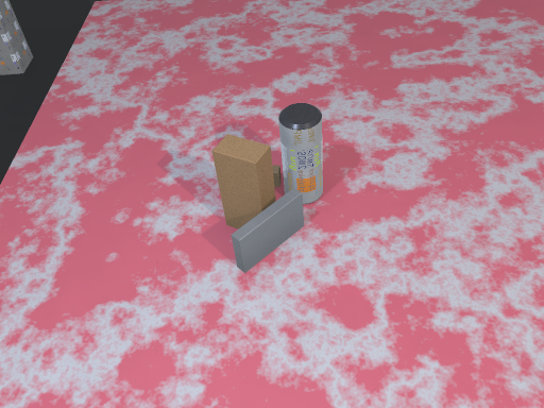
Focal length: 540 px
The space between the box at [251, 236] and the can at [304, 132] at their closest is 3 cm.
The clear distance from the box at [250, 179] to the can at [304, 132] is 4 cm.
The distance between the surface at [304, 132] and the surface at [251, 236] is 14 cm.
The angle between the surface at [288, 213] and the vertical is 0 degrees.
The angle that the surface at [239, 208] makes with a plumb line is 0 degrees.
